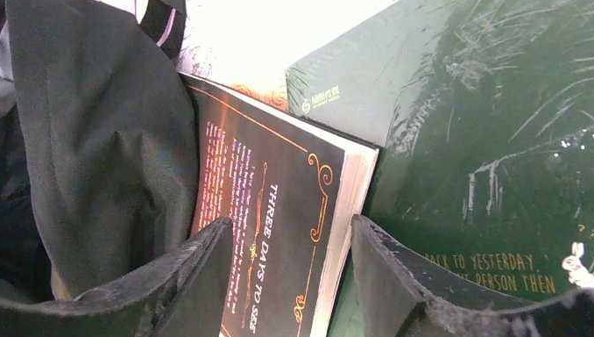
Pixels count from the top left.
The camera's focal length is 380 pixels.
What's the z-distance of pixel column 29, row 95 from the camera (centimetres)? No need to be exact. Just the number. 19
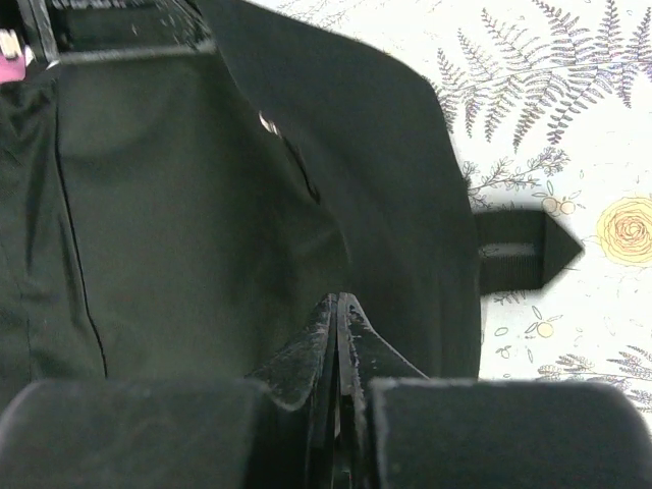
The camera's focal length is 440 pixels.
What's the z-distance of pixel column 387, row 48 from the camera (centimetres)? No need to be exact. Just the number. 32
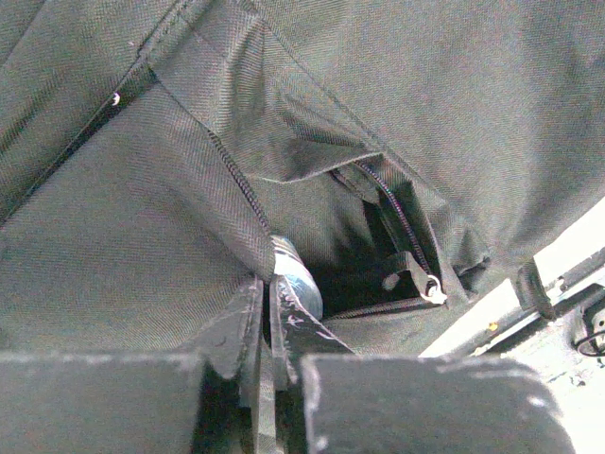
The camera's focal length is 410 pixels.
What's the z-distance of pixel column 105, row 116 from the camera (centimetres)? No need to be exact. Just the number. 18
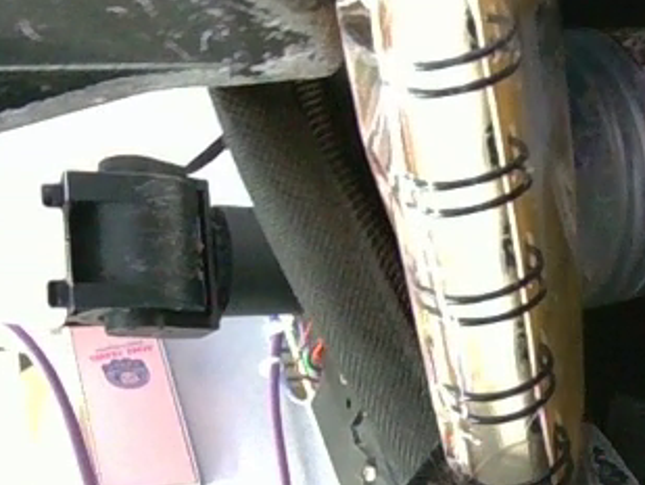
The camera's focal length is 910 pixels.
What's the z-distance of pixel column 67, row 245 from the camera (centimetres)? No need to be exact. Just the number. 46
